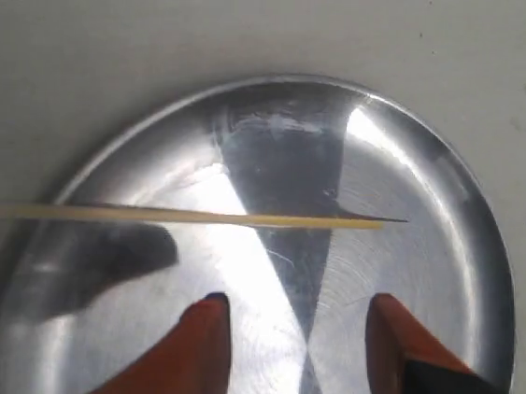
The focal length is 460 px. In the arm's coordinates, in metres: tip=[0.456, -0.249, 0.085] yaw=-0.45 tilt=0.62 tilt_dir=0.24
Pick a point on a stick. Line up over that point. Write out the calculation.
Stick: at (205, 218)
Where the gripper would land: (206, 283)
Gap right in the picture ≈ -0.001 m
Gap up in the picture ≈ 0.027 m
Picture right, in the arm's axes = (cos(yaw), sin(yaw)) = (cos(-0.45), sin(-0.45)) = (0.900, -0.435)
Picture up, in the arm's axes = (-sin(yaw), cos(yaw)) = (0.435, 0.900)
Move = gap right × picture right + gap up × picture up = -0.001 × (0.900, -0.435) + 0.027 × (0.435, 0.900) = (0.011, 0.025) m
Target = tip + move = (0.456, -0.249) + (0.011, 0.025) = (0.467, -0.224) m
Distance to move = √(0.011² + 0.025²) = 0.027 m
Lined up already (within 0.02 m)? 0.027 ≥ 0.02, so no
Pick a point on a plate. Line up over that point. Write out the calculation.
Plate: at (439, 214)
Where the gripper would land: (206, 283)
Gap right in the picture ≈ 0.127 m
Gap up in the picture ≈ 0.028 m
Picture right, in the arm's axes = (cos(yaw), sin(yaw)) = (cos(-0.45), sin(-0.45)) = (0.900, -0.435)
Picture up, in the arm's axes = (-sin(yaw), cos(yaw)) = (0.435, 0.900)
Move = gap right × picture right + gap up × picture up = 0.127 × (0.900, -0.435) + 0.028 × (0.435, 0.900) = (0.126, -0.030) m
Target = tip + move = (0.456, -0.249) + (0.126, -0.030) = (0.582, -0.279) m
Distance to move = √(0.126² + (-0.030)²) = 0.130 m
Lined up already (within 0.02 m)? 0.130 ≥ 0.02, so no
